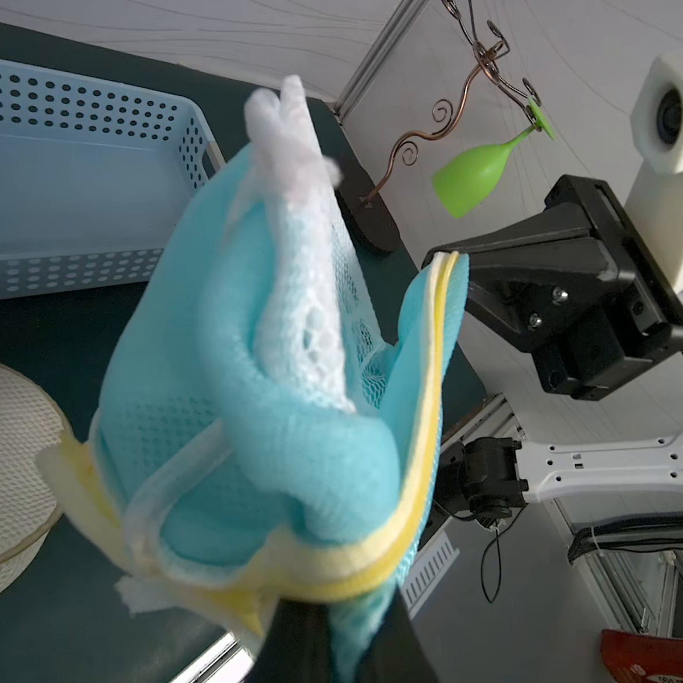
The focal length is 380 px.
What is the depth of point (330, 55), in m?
0.795
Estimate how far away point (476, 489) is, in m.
0.489
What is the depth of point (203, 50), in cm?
66.1
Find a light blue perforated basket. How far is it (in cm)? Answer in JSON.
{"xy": [42, 169], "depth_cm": 43.2}
